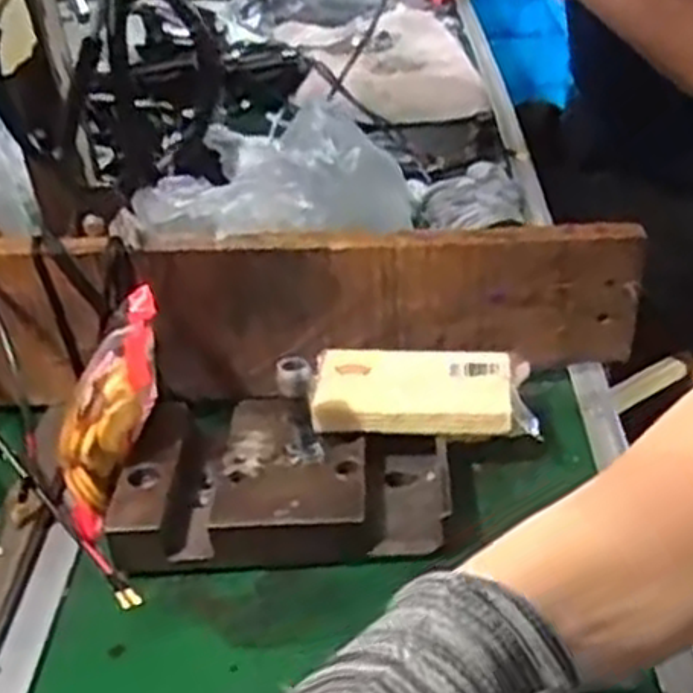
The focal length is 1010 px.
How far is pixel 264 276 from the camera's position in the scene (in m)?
0.522

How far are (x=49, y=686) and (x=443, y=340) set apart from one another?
25.7 centimetres

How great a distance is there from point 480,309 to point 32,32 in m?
0.239

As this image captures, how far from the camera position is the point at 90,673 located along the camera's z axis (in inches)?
16.00

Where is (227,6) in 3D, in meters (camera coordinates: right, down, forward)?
(-0.146, -0.423, 1.408)

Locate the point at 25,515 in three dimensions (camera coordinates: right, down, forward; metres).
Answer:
(-0.147, 0.080, 0.476)

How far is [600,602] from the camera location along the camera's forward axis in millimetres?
287

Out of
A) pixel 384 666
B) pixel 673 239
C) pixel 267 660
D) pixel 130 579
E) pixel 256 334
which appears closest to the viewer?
pixel 384 666

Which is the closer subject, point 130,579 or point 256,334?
point 130,579

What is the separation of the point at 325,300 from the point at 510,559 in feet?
0.840

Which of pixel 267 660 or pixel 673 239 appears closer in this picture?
pixel 267 660

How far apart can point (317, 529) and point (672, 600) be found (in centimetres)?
18.1

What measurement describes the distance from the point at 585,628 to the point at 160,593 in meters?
0.222

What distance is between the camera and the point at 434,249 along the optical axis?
0.512 metres

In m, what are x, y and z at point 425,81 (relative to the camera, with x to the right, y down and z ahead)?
(0.082, -0.254, 1.052)

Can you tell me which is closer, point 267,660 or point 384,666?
point 384,666

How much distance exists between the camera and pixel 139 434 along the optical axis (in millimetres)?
488

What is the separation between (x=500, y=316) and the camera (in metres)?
0.529

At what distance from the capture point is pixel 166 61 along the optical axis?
984 mm

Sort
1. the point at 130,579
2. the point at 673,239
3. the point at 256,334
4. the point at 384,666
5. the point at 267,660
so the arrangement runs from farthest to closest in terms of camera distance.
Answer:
the point at 673,239
the point at 256,334
the point at 130,579
the point at 267,660
the point at 384,666

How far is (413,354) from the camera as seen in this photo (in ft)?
1.711

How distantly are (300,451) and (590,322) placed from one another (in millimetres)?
172

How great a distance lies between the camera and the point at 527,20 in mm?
2017
